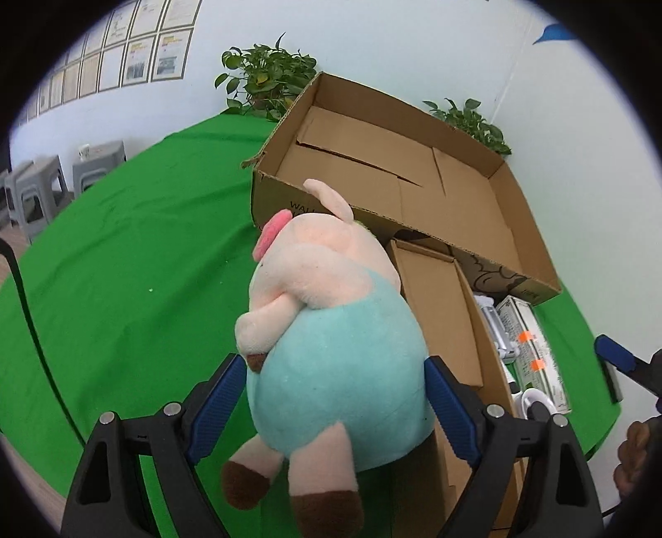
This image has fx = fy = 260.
farther one between the plush pig at (331,339) and the narrow open cardboard box at (439,319) - the narrow open cardboard box
the point at (119,294) depth beyond the point at (347,285) - 4.9 cm
the point at (441,273) camera distance - 20.1 cm
